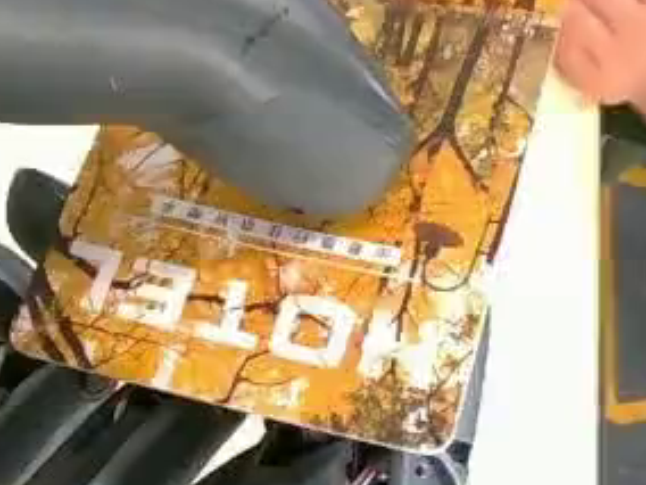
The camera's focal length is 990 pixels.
Let me know the depth of the surface at (549, 315).
Answer: 0.529 m
Need depth of the surface at (569, 306) from the camera.
Answer: 0.544 m
What's the distance to the surface at (574, 445) from the camera position?
Answer: 0.533 m
What's the depth to the surface at (537, 420)?
Answer: 0.513 m
